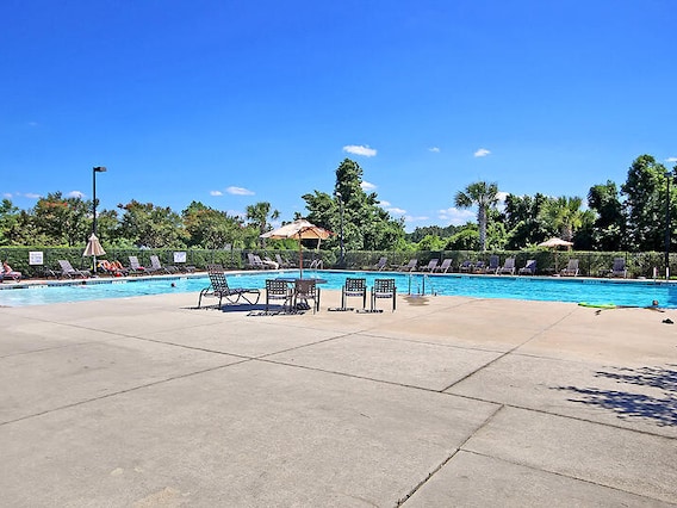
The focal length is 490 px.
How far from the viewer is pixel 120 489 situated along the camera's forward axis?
107 inches

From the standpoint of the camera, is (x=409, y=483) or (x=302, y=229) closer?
(x=409, y=483)

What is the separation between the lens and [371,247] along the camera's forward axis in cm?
3828

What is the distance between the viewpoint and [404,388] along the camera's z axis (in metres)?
4.86

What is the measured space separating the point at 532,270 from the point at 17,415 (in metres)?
25.2

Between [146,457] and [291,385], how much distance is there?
189 centimetres

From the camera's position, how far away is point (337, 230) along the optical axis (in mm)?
37095

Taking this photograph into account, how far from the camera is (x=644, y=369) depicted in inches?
225

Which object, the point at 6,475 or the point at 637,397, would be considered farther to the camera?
the point at 637,397

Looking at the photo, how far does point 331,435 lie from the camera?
3.57 meters

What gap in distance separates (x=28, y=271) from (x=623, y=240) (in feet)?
103

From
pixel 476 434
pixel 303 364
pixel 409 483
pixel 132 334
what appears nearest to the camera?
pixel 409 483

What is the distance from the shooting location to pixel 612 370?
5.66m

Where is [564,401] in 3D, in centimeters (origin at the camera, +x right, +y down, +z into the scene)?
(205, 133, 446)

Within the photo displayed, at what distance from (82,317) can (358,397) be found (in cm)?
736

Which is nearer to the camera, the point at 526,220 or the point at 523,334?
the point at 523,334

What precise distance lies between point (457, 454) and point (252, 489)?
137cm

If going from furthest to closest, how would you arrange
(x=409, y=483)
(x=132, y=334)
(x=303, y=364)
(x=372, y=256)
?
(x=372, y=256)
(x=132, y=334)
(x=303, y=364)
(x=409, y=483)

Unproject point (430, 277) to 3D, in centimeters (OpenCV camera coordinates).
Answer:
(498, 126, 2650)

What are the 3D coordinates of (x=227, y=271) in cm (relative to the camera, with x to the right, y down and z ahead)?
(-655, 101, 2869)

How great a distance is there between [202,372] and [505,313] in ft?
24.5

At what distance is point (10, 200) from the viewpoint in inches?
1308

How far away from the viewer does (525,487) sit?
9.15 ft
